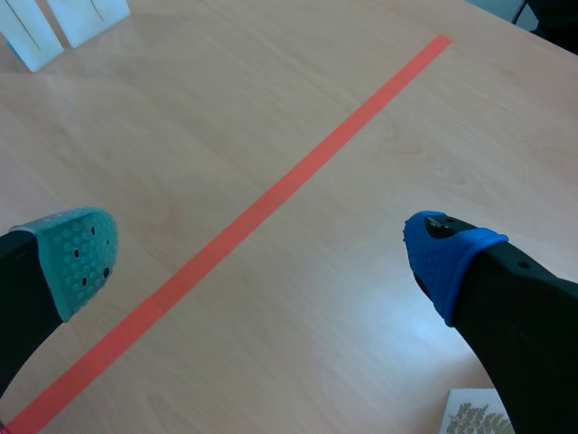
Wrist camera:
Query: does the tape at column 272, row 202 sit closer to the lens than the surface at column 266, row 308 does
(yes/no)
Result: no
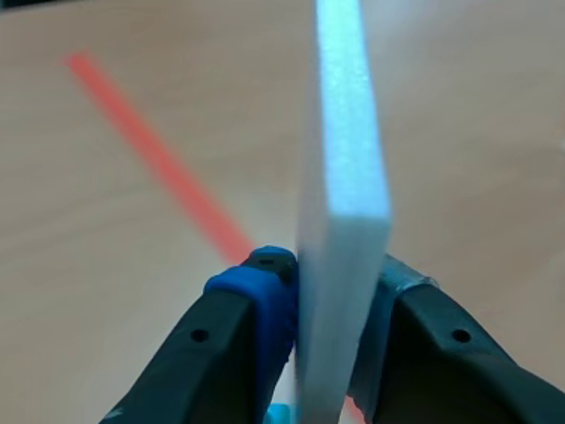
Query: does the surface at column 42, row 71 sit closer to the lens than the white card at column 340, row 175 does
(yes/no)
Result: no
